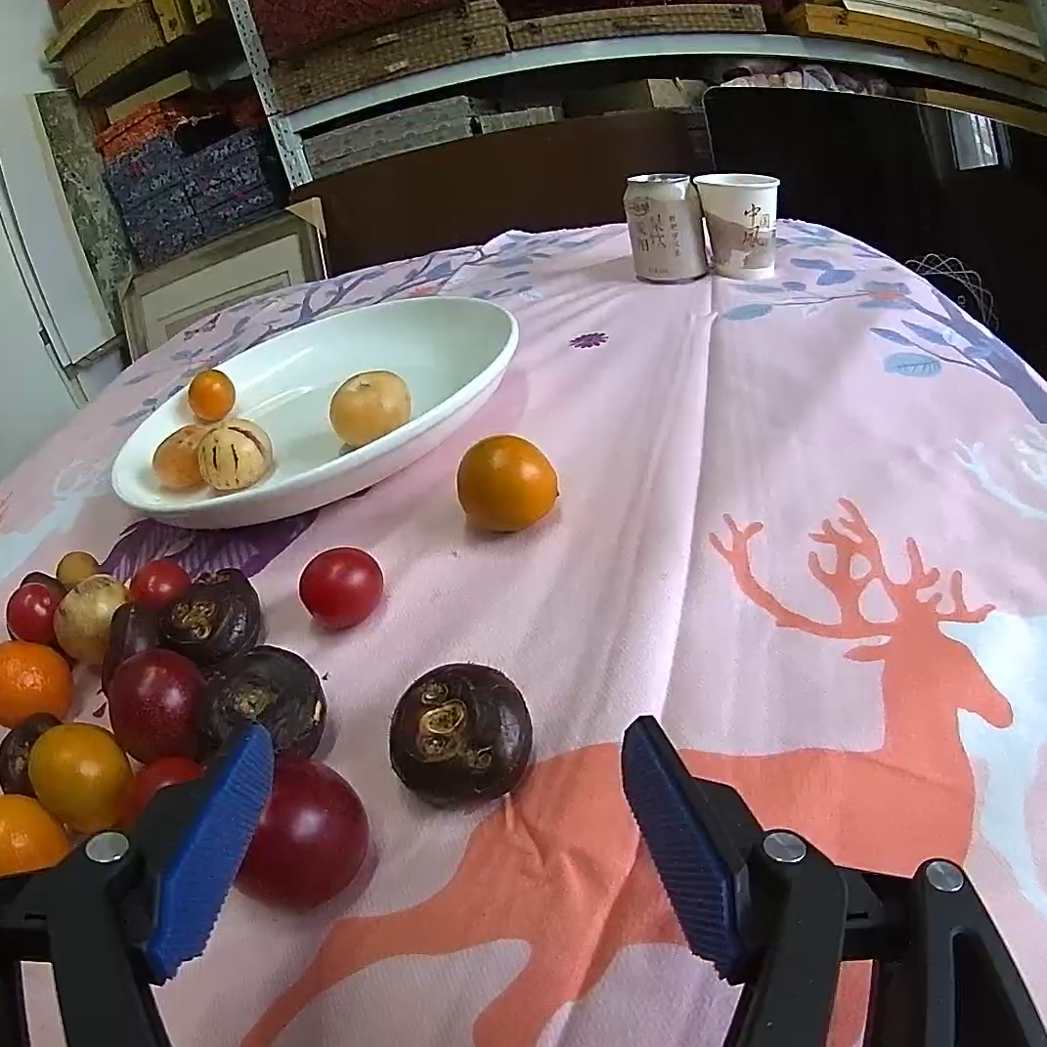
(1) Suppose the paper cup at pixel (740, 224) stays put and the dark purple fruit at pixel (461, 732) is blown away from it. Would the dark purple fruit at pixel (461, 732) drift to the right in the photo?
Solution: no
(2) Switching this landscape shot to portrait by rotating it 90 degrees to the right, is the red fruit at pixel (305, 830) below or above the drink can at pixel (667, 229)?
Solution: above
(3) Does `assert z(the drink can at pixel (667, 229)) <= z(the tomato at pixel (341, 588))` pass, with z the distance along the camera's optical axis?
Solution: no
(4) With two side-by-side cameras at this spot, which would have the bigger pixel offset between views: the paper cup at pixel (740, 224) or the dark purple fruit at pixel (461, 732)?
Solution: the dark purple fruit
(5) Would a depth camera at this viewpoint give the drink can at pixel (667, 229) a greater depth reading than the red fruit at pixel (305, 830)?
Solution: yes
(6) Suppose a calibration error shifted a marker from the dark purple fruit at pixel (461, 732) to the drink can at pixel (667, 229). In which direction is the shift, right or left?
Solution: right
